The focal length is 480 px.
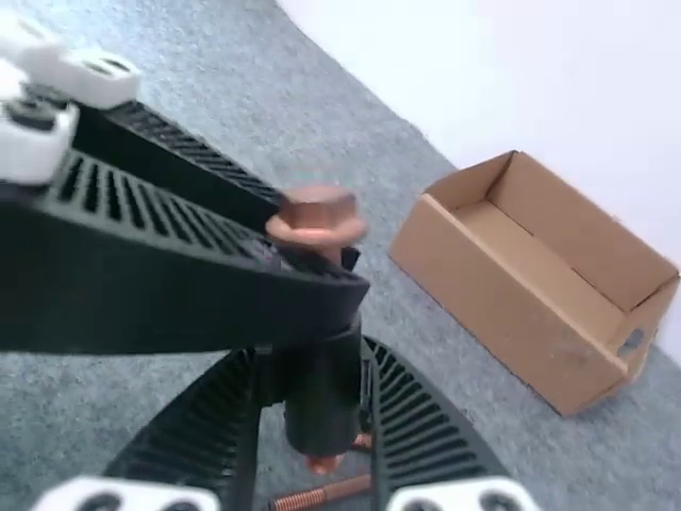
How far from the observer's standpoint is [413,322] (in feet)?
1.194

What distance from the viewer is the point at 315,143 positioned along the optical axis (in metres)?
0.476

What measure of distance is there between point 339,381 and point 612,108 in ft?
1.459

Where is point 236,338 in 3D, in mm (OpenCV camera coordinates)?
(-20, 14, 83)

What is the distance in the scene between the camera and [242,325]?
0.274 ft

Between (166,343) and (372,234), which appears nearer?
(166,343)

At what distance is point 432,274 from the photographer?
1.239ft

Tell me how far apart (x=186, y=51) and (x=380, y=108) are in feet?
0.736

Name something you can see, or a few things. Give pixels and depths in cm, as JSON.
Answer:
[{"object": "black sleeve", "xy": [320, 397], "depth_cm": 11.7}]

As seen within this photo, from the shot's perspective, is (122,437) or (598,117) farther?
(598,117)

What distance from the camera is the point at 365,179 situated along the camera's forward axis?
0.467 meters

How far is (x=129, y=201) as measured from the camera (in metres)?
0.080

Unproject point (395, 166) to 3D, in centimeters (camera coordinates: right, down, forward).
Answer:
(4.7, -9.4, 50.3)

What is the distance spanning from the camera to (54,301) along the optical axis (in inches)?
2.43

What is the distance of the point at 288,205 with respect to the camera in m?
0.109

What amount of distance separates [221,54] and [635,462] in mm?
541

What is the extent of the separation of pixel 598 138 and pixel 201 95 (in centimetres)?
38.5
